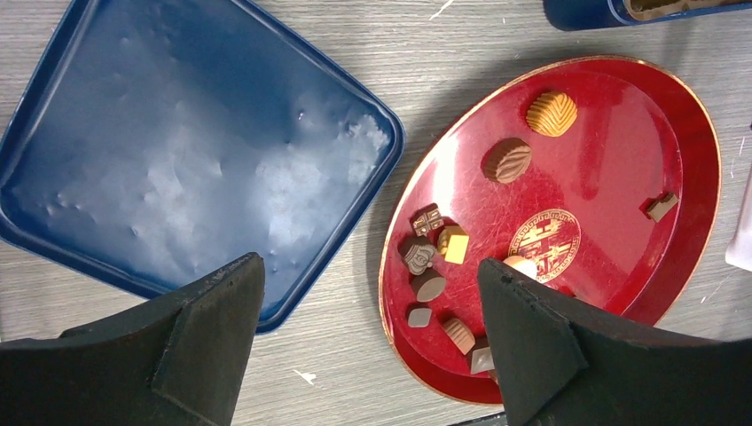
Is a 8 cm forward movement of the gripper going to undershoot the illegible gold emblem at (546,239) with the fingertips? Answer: Yes.
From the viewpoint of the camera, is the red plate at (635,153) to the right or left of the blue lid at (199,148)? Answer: right
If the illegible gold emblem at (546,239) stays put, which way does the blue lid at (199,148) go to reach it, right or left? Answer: right
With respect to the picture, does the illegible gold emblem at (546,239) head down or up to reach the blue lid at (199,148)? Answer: up
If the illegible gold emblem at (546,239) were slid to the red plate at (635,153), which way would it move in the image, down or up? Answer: up
